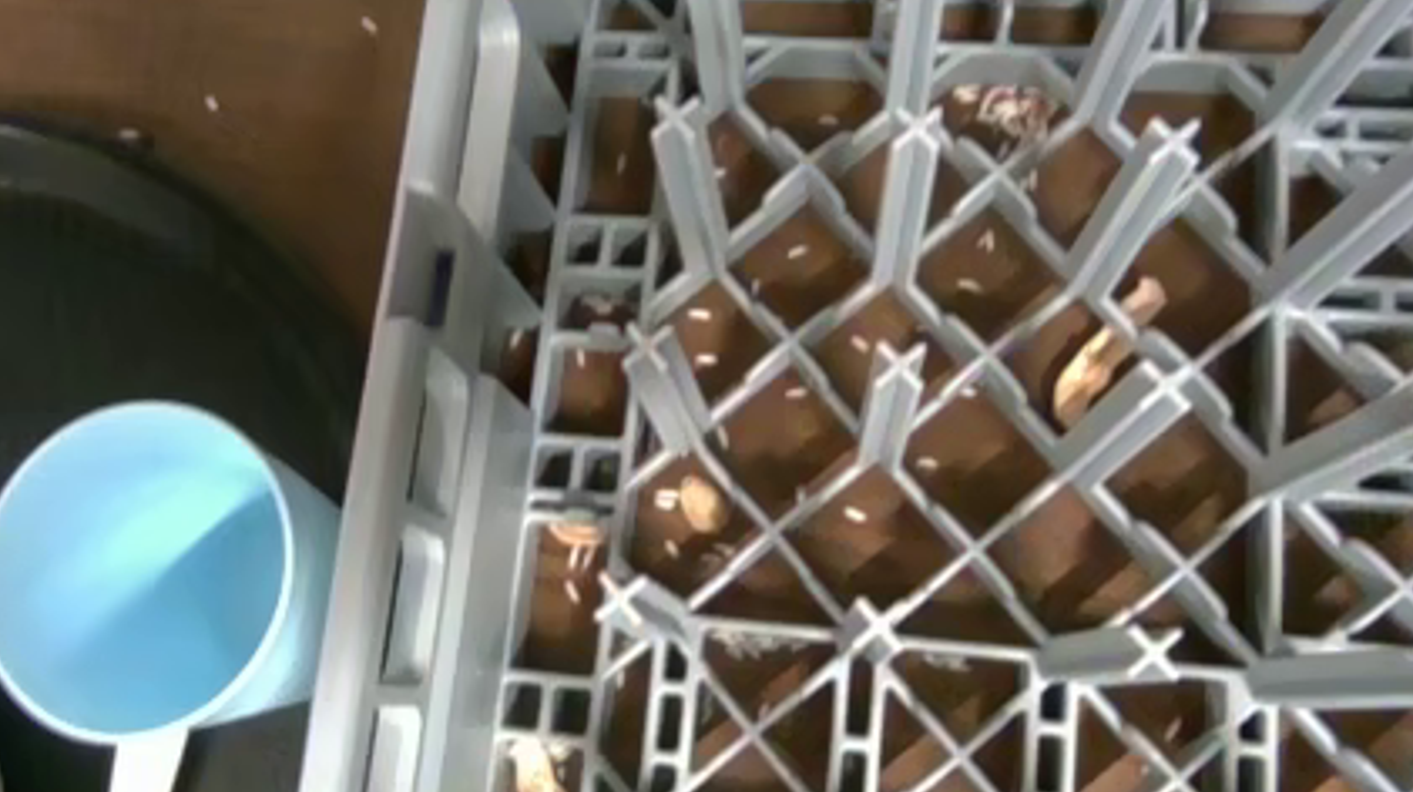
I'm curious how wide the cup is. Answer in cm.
Around 7.7 centimeters.
